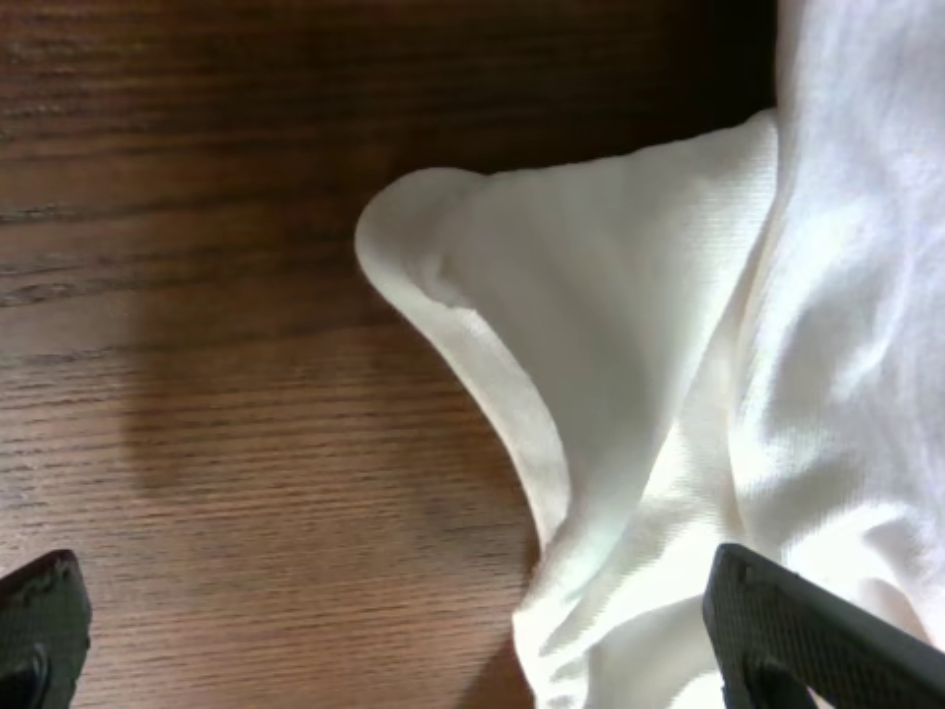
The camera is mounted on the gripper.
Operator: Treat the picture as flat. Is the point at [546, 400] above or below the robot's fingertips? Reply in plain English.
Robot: The point at [546, 400] appears above the robot's fingertips in the picture.
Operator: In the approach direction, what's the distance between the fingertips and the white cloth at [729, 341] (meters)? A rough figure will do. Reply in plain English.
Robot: Measured along the approach axis, the fingertips are short of the white cloth at [729, 341] by 0.03 meters.
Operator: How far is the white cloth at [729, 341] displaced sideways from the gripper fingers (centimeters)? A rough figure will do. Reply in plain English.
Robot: Measured sideways from the fingers, the position of the white cloth at [729, 341] is 6 centimeters to the right.
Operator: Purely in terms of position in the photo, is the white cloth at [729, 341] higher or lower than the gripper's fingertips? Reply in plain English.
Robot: The white cloth at [729, 341] is higher in the photo.
